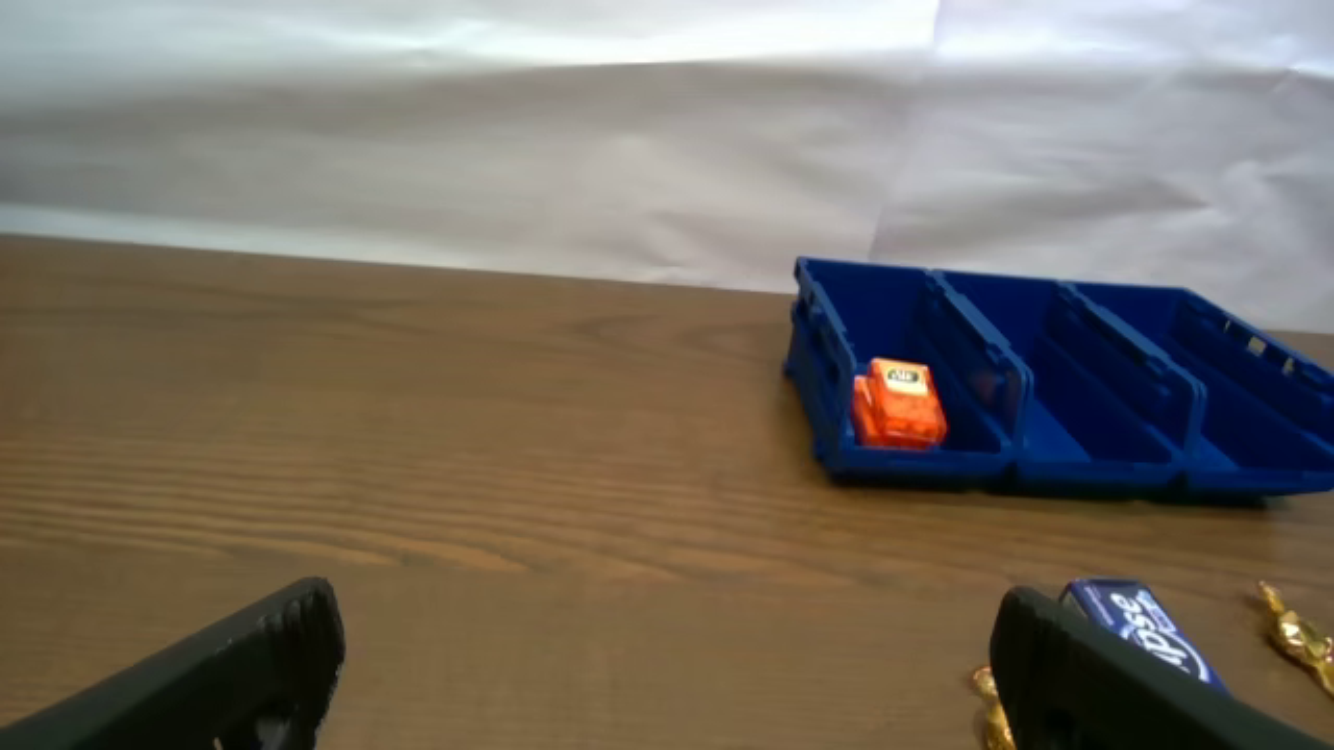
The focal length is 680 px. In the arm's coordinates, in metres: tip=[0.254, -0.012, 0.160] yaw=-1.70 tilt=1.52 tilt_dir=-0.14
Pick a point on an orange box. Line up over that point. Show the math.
Orange box: at (905, 413)
Spot straight below the gripper: below the picture
Gap right in the picture ≈ 0.142 m
Gap up in the picture ≈ 0.268 m
Picture right, in the arm's axes = (cos(yaw), sin(yaw)) = (cos(-1.70), sin(-1.70)) = (-0.129, -0.992)
Picture up, in the arm's axes = (-sin(yaw), cos(yaw)) = (0.992, -0.129)
Move = gap right * picture right + gap up * picture up = 0.142 * (-0.129, -0.992) + 0.268 * (0.992, -0.129) = (0.248, -0.175) m
Target = tip + move = (0.254, -0.012) + (0.248, -0.175) = (0.502, -0.187) m
Length of the move = sqrt(0.248^2 + (-0.175)^2) = 0.304 m
Lined up before the move (within 0.02 m)? 0.304 >= 0.02, so no
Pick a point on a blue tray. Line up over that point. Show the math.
Blue tray: at (1118, 394)
Spot straight below the gripper: below the picture
Gap right in the picture ≈ 0.286 m
Gap up in the picture ≈ 0.309 m
Picture right, in the arm's axes = (cos(yaw), sin(yaw)) = (cos(-1.70), sin(-1.70)) = (-0.129, -0.992)
Picture up, in the arm's axes = (-sin(yaw), cos(yaw)) = (0.992, -0.129)
Move = gap right * picture right + gap up * picture up = 0.286 * (-0.129, -0.992) + 0.309 * (0.992, -0.129) = (0.270, -0.324) m
Target = tip + move = (0.254, -0.012) + (0.270, -0.324) = (0.524, -0.336) m
Length of the move = sqrt(0.270^2 + (-0.324)^2) = 0.422 m
Lined up before the move (within 0.02 m)? 0.422 >= 0.02, so no
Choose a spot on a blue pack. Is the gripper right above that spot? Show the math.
Blue pack: at (1114, 601)
Spot straight below the gripper: below the picture
Gap right in the picture ≈ 0.213 m
Gap up in the picture ≈ 0.157 m
Picture right, in the arm's axes = (cos(yaw), sin(yaw)) = (cos(-1.70), sin(-1.70)) = (-0.129, -0.992)
Picture up, in the arm's axes = (-sin(yaw), cos(yaw)) = (0.992, -0.129)
Move = gap right * picture right + gap up * picture up = 0.213 * (-0.129, -0.992) + 0.157 * (0.992, -0.129) = (0.128, -0.232) m
Target = tip + move = (0.254, -0.012) + (0.128, -0.232) = (0.382, -0.244) m
Length of the move = sqrt(0.128^2 + (-0.232)^2) = 0.265 m
Lined up (within 0.02 m)? 0.265 >= 0.02, so no
